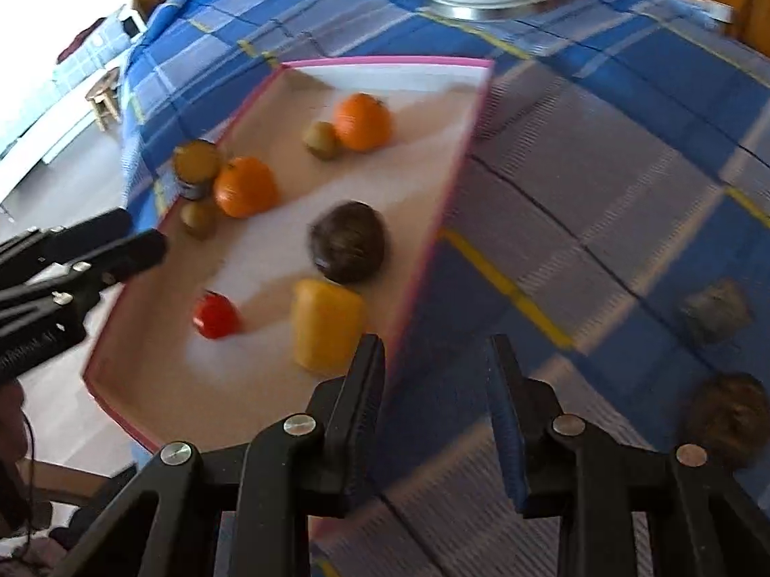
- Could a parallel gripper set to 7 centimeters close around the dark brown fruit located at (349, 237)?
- yep
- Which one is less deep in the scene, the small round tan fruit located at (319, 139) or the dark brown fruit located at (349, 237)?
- the dark brown fruit
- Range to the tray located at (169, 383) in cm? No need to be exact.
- around 20 centimeters
